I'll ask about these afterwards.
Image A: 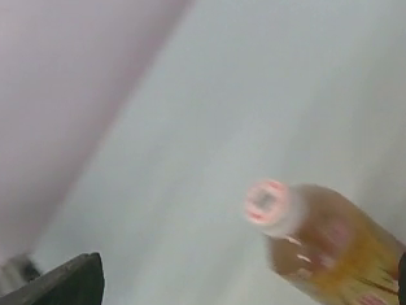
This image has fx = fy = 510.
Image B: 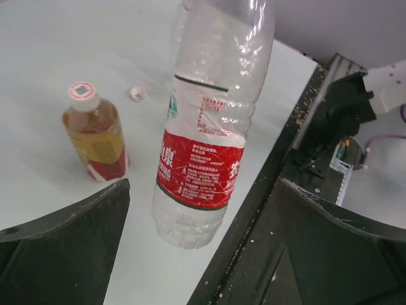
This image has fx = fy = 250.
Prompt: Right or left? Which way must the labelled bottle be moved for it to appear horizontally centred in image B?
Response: right

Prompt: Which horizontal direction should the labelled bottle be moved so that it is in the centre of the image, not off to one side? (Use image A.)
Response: left

